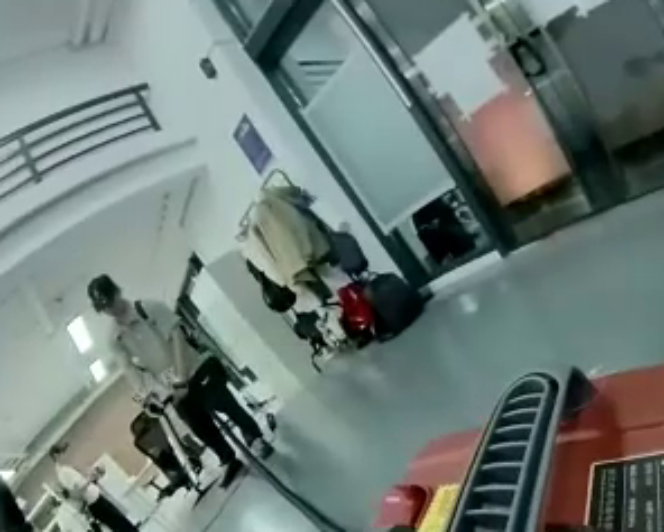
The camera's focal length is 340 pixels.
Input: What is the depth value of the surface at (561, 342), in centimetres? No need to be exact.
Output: It's about 89 centimetres away.
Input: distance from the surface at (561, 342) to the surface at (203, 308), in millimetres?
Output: roughly 4374 millimetres
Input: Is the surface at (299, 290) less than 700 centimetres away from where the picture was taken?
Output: Yes.
